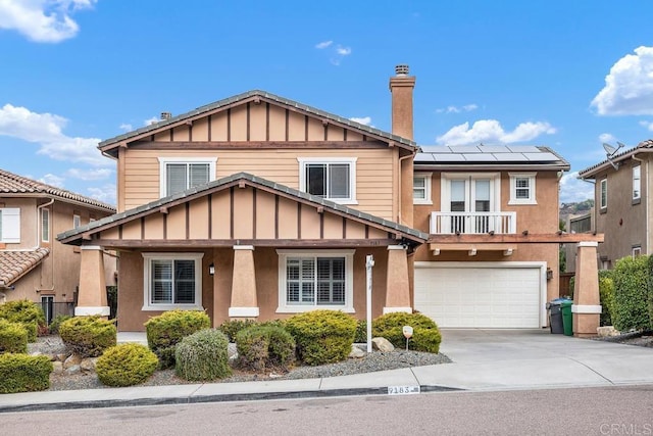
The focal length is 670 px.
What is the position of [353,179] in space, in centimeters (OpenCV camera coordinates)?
(83, -118, 2047)

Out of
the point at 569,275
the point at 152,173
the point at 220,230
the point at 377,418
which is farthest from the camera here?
the point at 569,275

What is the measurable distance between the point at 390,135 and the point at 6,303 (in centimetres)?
1237

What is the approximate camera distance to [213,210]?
1753 centimetres

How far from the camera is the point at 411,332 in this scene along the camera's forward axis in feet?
48.5

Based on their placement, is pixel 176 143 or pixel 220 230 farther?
pixel 176 143

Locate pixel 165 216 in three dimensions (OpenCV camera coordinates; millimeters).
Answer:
(-4205, -27, 17531)

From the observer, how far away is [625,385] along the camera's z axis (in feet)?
38.0

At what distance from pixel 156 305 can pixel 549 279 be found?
13729 mm

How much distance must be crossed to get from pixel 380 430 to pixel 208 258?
485 inches

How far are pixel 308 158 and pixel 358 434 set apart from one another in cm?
1267

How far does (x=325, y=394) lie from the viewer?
11820 mm

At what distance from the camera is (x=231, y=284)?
19.0 meters

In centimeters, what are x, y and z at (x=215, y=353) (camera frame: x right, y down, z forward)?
(-218, 267, 1318)

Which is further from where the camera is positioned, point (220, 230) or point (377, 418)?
point (220, 230)

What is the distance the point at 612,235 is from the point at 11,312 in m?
22.6

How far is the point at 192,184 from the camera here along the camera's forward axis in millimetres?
20625

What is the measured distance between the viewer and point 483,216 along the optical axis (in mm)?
23609

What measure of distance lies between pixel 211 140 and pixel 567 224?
22410mm

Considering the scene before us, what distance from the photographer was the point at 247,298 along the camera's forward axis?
17.3m

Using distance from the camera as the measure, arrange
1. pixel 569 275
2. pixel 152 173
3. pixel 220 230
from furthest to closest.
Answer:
pixel 569 275 > pixel 152 173 > pixel 220 230

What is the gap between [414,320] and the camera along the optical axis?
15461 mm

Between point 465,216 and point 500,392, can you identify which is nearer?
point 500,392
